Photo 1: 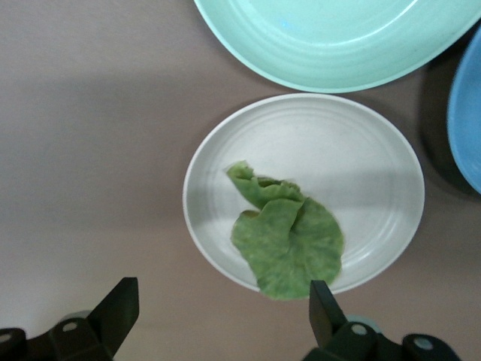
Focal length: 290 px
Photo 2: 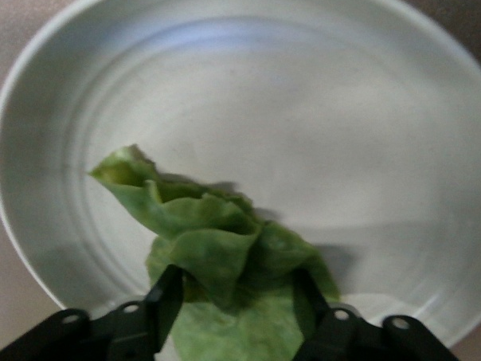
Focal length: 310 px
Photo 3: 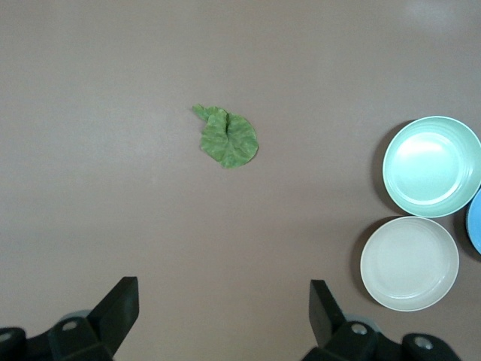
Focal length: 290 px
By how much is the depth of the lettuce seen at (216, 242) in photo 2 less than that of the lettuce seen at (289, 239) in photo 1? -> 15.6 centimetres.
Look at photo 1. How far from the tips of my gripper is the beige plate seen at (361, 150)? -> 15.3 centimetres.
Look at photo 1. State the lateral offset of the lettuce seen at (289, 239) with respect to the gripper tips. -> Right: 5.3 centimetres.
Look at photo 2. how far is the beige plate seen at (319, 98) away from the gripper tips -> 11.1 centimetres.
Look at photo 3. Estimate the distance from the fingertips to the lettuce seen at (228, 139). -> 44.1 centimetres.
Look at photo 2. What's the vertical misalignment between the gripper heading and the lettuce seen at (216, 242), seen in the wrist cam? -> Up: 4.1 centimetres.
